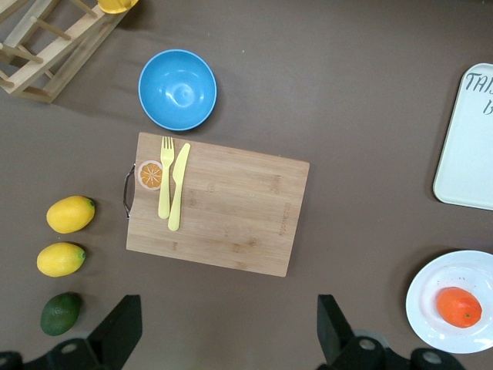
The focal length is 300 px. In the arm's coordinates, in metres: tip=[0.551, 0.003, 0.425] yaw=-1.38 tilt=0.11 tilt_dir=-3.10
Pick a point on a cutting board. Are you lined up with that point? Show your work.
Cutting board: at (217, 203)
Going straight down, the gripper lands at: (247, 176)
Offset right in the image ≈ -0.059 m
Offset up in the image ≈ -0.052 m
Image right, in the arm's axes = (cos(yaw), sin(yaw)) = (cos(-1.38), sin(-1.38)) = (0.190, -0.982)
Image up, in the arm's axes = (-sin(yaw), cos(yaw)) = (0.982, 0.190)
Move = offset right × image right + offset up × image up = -0.059 × (0.190, -0.982) + (-0.052) × (0.982, 0.190) = (-0.062, 0.048) m
Goal = tip + move = (0.551, 0.003) + (-0.062, 0.048) = (0.489, 0.051) m
Distance to move = √((-0.062)² + 0.048²) = 0.078 m
Lined up (within 0.02 m)? 0.078 ≥ 0.02, so no
